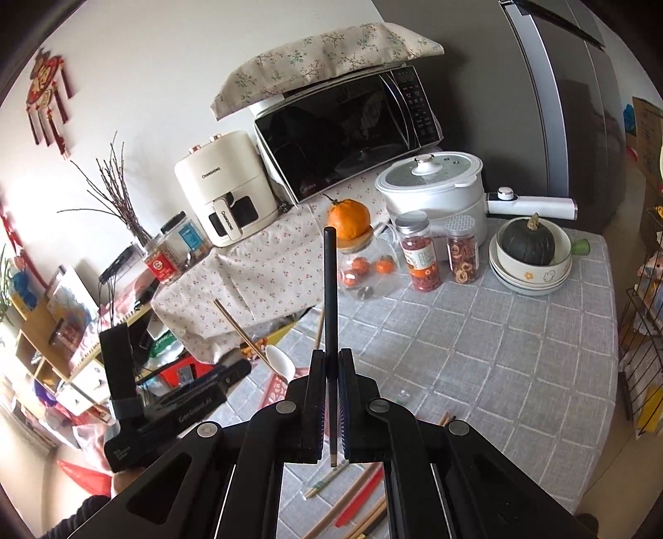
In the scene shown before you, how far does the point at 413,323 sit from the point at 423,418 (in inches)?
6.82

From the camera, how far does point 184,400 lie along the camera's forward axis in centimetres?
15.9

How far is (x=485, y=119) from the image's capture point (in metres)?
0.52

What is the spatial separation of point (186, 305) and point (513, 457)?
33.84 inches

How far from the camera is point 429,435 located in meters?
0.07

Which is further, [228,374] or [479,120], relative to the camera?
[479,120]

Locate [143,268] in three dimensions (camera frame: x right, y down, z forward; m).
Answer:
(-0.794, -0.096, 0.850)

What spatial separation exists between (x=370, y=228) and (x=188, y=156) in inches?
19.62

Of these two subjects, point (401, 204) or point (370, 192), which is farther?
point (370, 192)

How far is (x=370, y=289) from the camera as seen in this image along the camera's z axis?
1.777ft

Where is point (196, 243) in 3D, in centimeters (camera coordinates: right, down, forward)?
(-40.0, -14.2, 66.4)

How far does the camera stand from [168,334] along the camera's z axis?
80.3 centimetres

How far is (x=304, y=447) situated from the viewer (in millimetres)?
62

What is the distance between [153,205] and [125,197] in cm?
12.5

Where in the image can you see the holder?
[279, 392]

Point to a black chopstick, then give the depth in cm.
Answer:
(330, 290), 12.6 cm

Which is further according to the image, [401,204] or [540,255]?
[401,204]

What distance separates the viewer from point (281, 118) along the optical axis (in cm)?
47.5

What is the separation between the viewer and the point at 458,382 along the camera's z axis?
1.045ft
